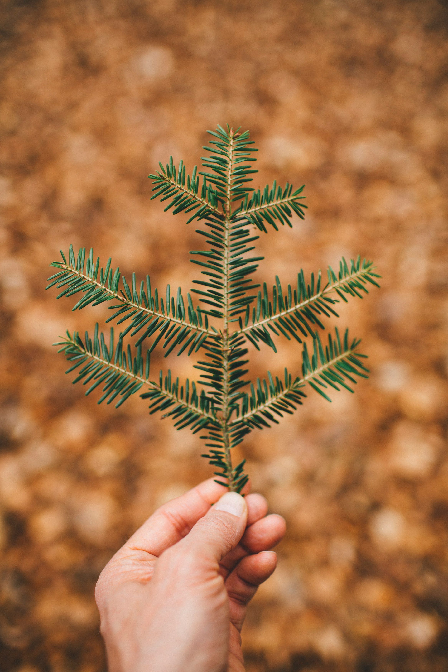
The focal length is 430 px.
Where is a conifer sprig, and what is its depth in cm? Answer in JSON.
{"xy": [224, 310], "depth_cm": 24.5}
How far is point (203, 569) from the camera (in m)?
0.255
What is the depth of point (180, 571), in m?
0.254
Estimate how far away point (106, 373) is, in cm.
24.1
